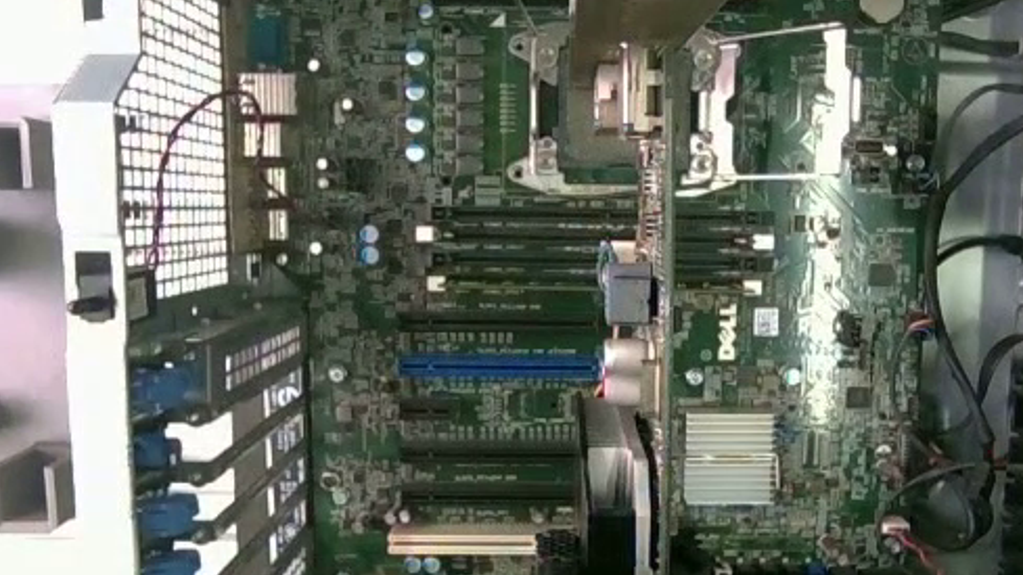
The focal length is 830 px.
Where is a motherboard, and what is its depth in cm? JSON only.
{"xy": [457, 235], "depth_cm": 36.8}
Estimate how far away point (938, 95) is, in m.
0.376
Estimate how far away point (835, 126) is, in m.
0.322
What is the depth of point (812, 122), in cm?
37.0
